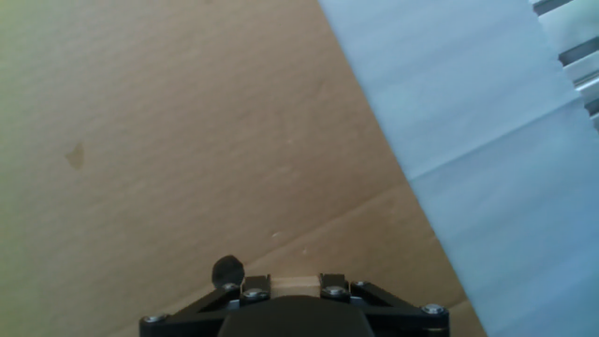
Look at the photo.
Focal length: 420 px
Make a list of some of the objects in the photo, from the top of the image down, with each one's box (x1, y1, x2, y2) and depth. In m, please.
1. light blue paper sheet: [320, 0, 599, 337], 0.290 m
2. black round object: [212, 256, 244, 288], 0.272 m

